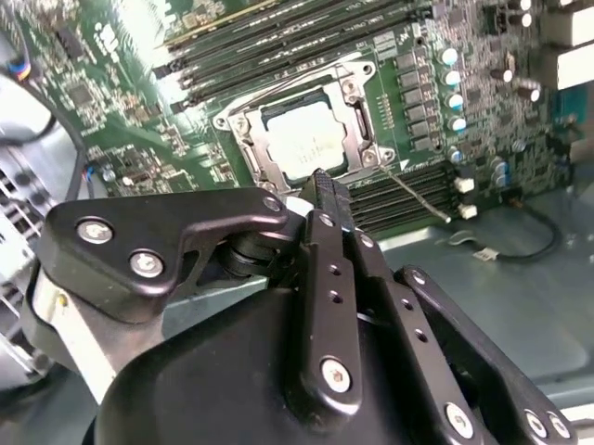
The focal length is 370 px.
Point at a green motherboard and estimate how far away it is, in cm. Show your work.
Pixel: (188, 95)
Edge pixels: (70, 118), (550, 118)
Apparent size = 550 - 70 = 480 px
Physical size: about 30.2 cm
Distance from the camera = focal length * physical size / apparent size = 370 * 30.2 / 480 = 23.3 cm
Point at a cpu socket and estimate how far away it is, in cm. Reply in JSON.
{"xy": [303, 124], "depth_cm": 22.3}
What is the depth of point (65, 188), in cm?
26.9
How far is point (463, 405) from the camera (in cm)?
6.8
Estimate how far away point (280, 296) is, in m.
0.085
